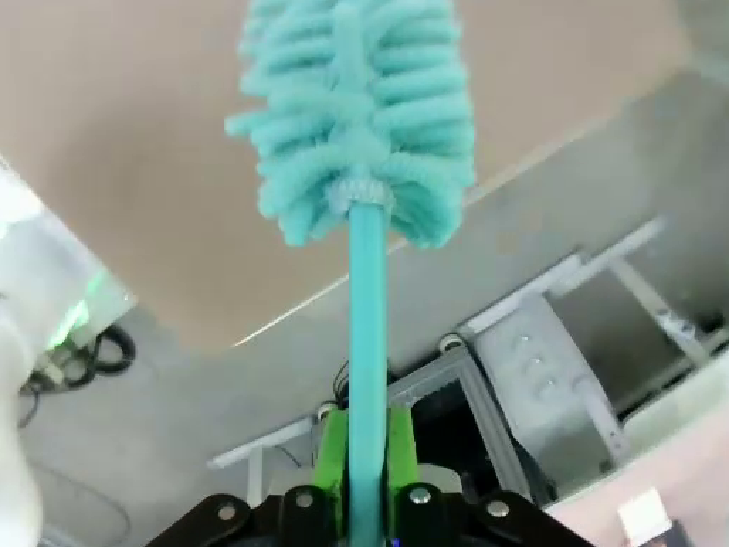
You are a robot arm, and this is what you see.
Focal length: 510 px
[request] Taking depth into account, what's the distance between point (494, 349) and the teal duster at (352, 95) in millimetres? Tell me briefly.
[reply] Estimated: 1535 millimeters.
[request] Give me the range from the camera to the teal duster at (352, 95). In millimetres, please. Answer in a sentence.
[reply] It's roughly 127 millimeters from the lens.
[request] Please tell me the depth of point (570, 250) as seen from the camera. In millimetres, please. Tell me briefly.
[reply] Roughly 1591 millimeters from the viewpoint.
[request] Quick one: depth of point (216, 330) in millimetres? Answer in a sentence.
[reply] The camera is 493 millimeters from point (216, 330).
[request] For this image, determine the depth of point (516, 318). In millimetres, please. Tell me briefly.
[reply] Depth: 1607 millimeters.
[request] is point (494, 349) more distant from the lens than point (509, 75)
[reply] yes
